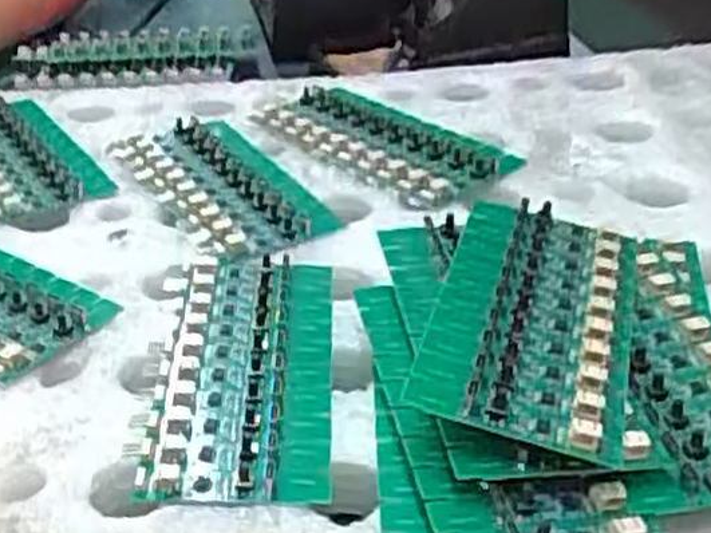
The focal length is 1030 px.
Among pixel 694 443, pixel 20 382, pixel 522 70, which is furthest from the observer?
pixel 522 70

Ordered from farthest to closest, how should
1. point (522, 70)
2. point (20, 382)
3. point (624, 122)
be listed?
point (522, 70) > point (624, 122) > point (20, 382)

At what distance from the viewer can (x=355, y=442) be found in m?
0.343

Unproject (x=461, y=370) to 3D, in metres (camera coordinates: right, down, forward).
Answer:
(0.031, 0.031, 0.314)

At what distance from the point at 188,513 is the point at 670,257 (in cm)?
21.7

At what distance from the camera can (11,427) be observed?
0.347 metres

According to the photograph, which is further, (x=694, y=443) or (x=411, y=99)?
(x=411, y=99)

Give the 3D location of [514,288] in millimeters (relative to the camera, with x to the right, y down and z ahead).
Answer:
(54, 8, 359)

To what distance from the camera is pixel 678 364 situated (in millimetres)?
354

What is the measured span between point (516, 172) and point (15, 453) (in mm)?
271

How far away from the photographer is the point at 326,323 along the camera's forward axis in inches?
15.39

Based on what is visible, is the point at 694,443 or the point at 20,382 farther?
the point at 20,382

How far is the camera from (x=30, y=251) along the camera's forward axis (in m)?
0.454

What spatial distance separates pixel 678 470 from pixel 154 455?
159 mm

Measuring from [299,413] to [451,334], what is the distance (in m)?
0.059

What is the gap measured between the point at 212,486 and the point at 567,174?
26.2 centimetres

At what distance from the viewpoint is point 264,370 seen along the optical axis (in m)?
0.363

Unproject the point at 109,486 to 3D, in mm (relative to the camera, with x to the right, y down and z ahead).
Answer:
(-79, 71, 322)

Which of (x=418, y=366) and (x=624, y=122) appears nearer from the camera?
(x=418, y=366)

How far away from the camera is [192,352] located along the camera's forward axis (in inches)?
14.79

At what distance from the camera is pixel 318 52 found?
67.5 centimetres

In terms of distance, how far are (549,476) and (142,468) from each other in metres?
0.125

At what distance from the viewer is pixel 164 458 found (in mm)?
326
